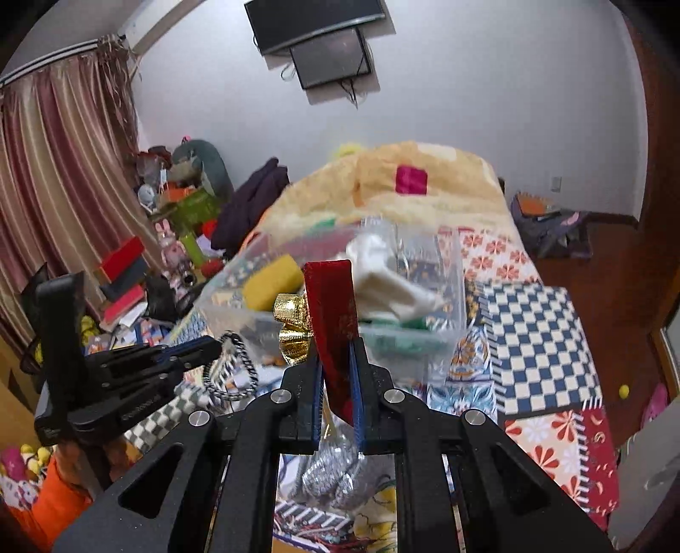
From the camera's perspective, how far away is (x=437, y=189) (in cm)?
61.2

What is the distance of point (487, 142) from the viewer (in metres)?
1.112

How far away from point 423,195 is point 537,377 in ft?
1.719

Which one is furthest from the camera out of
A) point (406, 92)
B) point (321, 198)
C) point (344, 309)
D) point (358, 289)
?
point (406, 92)

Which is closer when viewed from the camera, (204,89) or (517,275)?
(517,275)

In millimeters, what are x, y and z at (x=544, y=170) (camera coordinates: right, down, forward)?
(1250, -656, 1063)

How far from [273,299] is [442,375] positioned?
166mm

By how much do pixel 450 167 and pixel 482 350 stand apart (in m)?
0.573

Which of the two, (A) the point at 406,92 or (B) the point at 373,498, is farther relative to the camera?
(A) the point at 406,92

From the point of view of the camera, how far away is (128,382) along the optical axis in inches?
4.66

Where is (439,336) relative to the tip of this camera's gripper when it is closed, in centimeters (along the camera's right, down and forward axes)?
(7.1, 0.0, 3.5)

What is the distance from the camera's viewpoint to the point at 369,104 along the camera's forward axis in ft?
3.881

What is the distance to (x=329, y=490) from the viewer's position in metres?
0.133

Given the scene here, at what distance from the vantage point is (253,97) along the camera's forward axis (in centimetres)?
128.0

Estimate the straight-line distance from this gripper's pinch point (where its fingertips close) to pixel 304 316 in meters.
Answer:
0.025

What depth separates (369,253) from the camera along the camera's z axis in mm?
218

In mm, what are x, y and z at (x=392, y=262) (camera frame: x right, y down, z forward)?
(51, -17, 217)

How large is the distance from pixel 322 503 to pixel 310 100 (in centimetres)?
163.0

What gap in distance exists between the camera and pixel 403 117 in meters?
1.184

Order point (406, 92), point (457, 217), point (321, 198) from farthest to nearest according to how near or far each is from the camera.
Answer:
point (406, 92), point (321, 198), point (457, 217)

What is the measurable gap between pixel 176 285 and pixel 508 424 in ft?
3.601

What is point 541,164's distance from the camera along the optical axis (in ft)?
3.453

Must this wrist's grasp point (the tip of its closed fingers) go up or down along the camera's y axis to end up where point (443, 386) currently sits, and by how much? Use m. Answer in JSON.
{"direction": "down", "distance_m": 0.055}

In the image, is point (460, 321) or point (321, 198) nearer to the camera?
point (460, 321)

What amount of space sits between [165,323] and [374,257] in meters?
0.786

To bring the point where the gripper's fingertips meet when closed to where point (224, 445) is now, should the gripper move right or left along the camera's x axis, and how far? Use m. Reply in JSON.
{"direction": "left", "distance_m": 0.032}

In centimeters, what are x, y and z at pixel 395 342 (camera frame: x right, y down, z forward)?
(4.4, 4.3, 18.0)
